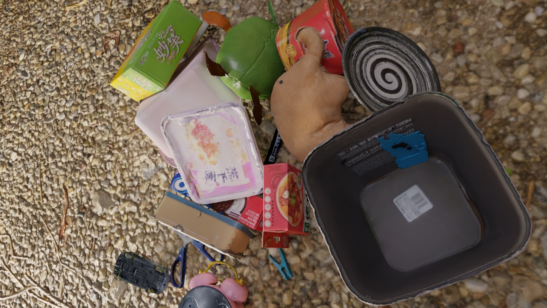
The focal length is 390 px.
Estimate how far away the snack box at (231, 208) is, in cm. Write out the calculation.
Opposite edges: (172, 178), (262, 216)
Physical size ≈ 18.0 cm
Apparent size = √((262 − 172)² + (216 − 178)²) = 98 px
Depth = focal length × physical size / apparent size = 390 × 18.0 / 98 = 71.6 cm
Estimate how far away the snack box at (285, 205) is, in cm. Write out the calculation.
Opposite edges: (286, 162), (285, 248)
Physical size ≈ 13.9 cm
Apparent size = √((286 − 285)² + (248 − 162)²) = 86 px
Depth = focal length × physical size / apparent size = 390 × 13.9 / 86 = 63.0 cm
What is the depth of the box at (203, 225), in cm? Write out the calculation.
Opposite edges: (159, 203), (247, 246)
Physical size ≈ 17.5 cm
Apparent size = √((247 − 159)² + (246 − 203)²) = 98 px
Depth = focal length × physical size / apparent size = 390 × 17.5 / 98 = 69.6 cm
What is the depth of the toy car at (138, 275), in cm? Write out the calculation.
Opposite edges: (116, 261), (168, 283)
Physical size ≈ 11.2 cm
Apparent size = √((168 − 116)² + (283 − 261)²) = 56 px
Depth = focal length × physical size / apparent size = 390 × 11.2 / 56 = 78.0 cm
